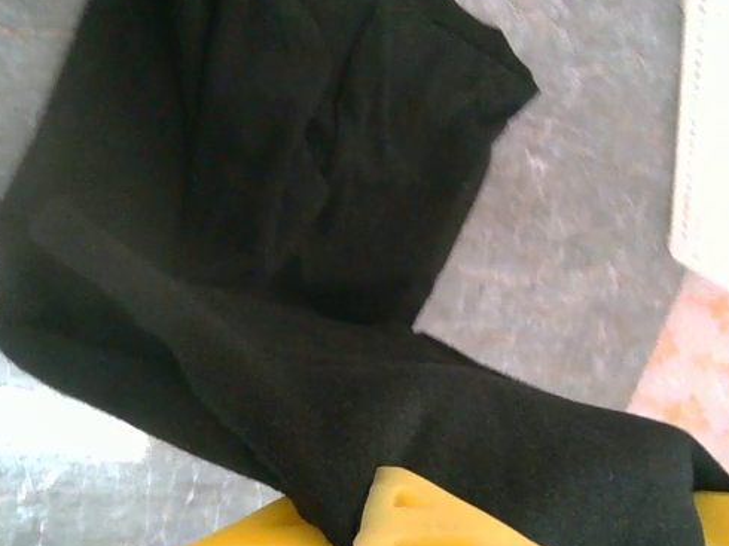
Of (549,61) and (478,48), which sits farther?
(549,61)

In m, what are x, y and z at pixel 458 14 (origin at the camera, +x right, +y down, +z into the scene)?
(0.056, -0.153, 0.354)

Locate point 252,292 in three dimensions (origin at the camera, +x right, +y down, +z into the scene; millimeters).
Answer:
(-54, 9, 281)

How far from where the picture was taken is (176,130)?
0.834 feet

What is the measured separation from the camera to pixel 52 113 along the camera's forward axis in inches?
8.85

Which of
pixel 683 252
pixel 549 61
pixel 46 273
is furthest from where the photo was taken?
pixel 683 252

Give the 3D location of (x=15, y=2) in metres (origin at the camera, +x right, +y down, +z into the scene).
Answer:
(-0.128, -0.099, 0.211)

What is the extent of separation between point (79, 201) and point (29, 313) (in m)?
0.05

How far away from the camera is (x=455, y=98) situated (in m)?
0.37

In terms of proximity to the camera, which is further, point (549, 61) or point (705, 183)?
point (705, 183)

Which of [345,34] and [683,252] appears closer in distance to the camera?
[345,34]

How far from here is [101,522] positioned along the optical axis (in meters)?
0.28

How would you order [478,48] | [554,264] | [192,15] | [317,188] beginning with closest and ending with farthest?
[192,15] → [317,188] → [478,48] → [554,264]

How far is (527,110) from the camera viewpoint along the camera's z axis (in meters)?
0.42

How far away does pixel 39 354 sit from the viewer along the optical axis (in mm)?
222

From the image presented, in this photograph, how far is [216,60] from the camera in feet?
0.81

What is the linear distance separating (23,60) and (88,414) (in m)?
0.15

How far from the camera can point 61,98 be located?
0.740 feet

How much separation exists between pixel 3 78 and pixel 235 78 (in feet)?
0.29

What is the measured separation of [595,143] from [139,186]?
15.08 inches

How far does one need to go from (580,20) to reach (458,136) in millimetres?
151

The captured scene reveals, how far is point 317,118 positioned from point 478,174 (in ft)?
0.46

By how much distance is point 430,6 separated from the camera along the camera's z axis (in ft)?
1.10
